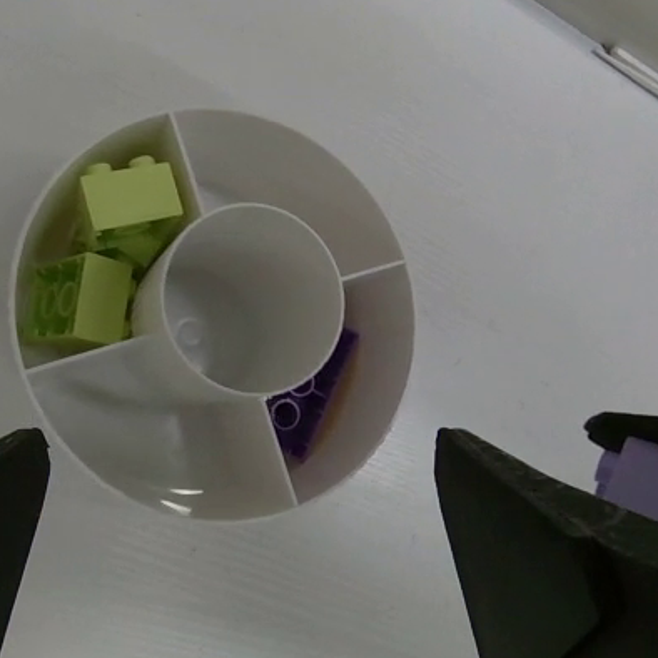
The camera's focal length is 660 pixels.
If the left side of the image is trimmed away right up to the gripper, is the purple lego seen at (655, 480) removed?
no
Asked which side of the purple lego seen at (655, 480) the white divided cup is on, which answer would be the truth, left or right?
left
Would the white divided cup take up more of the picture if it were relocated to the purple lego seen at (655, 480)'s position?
yes
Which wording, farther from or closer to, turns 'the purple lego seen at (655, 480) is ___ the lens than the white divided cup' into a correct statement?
closer to
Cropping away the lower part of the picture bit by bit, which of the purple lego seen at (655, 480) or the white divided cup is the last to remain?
the white divided cup
